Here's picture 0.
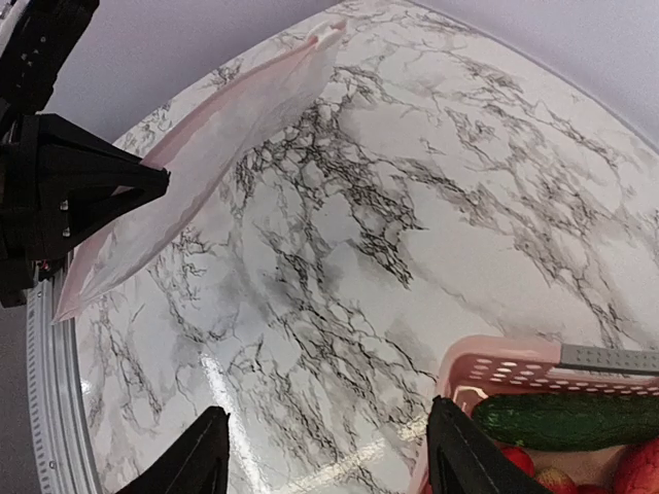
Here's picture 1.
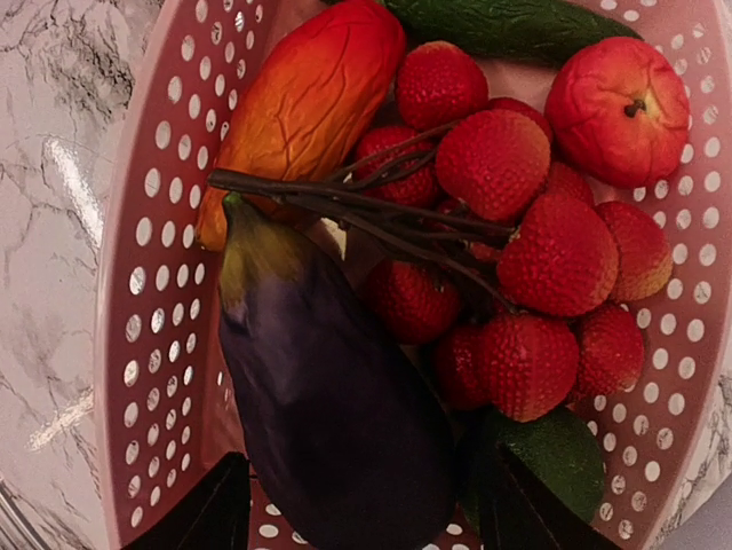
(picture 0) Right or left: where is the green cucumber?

Right

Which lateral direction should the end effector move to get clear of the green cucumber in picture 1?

Left

